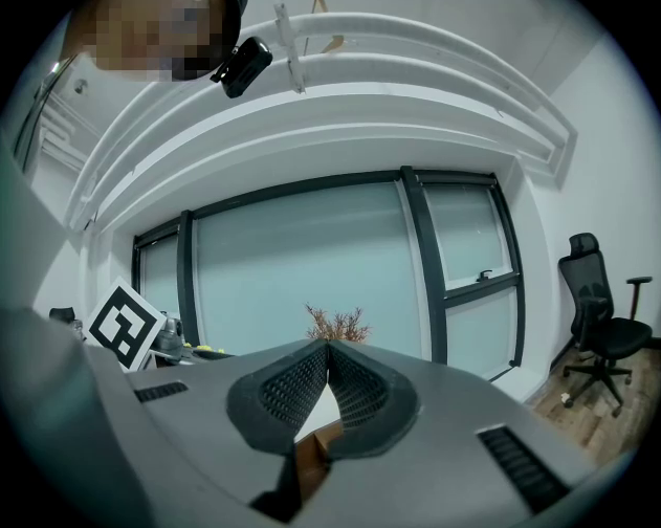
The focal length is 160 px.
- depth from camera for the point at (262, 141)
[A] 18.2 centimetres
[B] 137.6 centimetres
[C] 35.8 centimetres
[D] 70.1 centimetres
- D
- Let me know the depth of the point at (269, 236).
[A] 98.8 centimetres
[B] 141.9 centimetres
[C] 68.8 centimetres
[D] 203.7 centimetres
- A
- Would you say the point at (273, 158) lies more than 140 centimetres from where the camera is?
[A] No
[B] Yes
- A
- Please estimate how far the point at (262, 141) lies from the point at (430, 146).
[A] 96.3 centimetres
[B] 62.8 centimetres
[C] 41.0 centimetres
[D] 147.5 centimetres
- A
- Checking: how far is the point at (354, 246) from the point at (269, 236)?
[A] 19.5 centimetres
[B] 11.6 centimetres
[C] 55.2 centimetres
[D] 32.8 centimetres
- C
